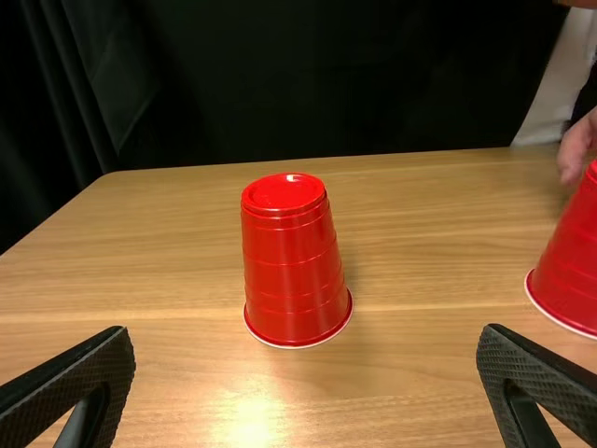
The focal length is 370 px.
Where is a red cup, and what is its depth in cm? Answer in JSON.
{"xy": [299, 301], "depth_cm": 26.8}
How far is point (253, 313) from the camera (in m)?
0.291
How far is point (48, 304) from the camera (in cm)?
35.0
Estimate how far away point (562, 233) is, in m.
0.276
